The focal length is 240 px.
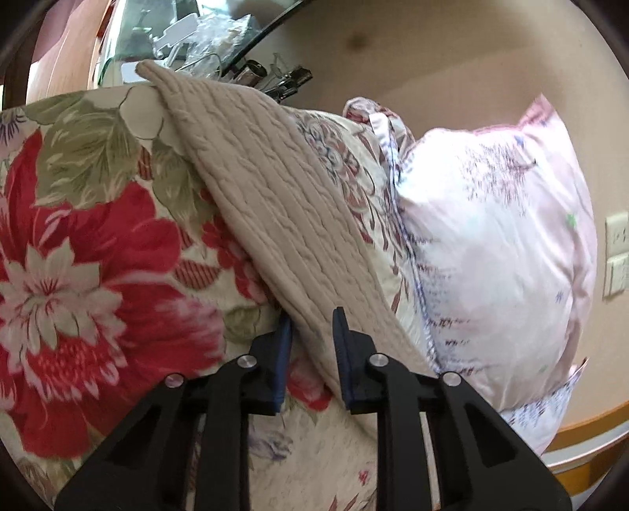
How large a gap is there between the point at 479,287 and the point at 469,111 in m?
0.731

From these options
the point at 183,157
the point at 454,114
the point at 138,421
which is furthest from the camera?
the point at 454,114

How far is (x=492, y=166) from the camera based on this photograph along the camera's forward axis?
25.5 cm

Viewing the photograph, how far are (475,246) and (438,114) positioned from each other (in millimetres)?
692

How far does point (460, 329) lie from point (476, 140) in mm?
294

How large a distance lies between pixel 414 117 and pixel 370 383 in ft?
3.047

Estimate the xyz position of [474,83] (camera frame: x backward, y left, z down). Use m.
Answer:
(-0.560, -0.593, -0.638)

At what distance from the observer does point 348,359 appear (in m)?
0.081

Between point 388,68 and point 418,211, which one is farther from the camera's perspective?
point 388,68

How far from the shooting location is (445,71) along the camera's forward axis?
2.002 ft

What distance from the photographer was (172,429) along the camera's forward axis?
43 mm

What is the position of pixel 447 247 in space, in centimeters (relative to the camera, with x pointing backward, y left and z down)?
(-27.8, -17.4, -1.3)

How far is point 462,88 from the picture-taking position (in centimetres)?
59.2

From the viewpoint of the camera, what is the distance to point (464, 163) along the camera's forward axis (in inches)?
10.80

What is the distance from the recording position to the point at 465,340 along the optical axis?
0.296 meters

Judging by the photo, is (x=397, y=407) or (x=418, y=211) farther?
(x=418, y=211)

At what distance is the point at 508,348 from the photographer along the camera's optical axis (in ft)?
0.845
